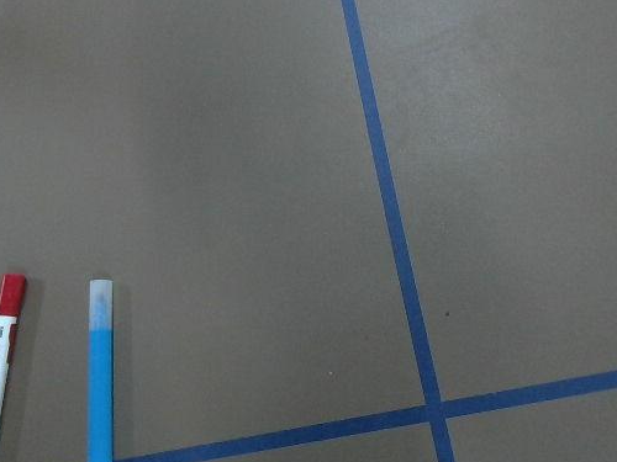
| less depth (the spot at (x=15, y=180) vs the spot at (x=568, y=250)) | The spot at (x=568, y=250) |
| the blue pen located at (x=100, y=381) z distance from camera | 396 millimetres |
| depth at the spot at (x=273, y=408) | 378 millimetres |
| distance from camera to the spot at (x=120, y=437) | 394 millimetres |
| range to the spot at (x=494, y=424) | 351 millimetres |
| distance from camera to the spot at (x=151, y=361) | 401 millimetres |
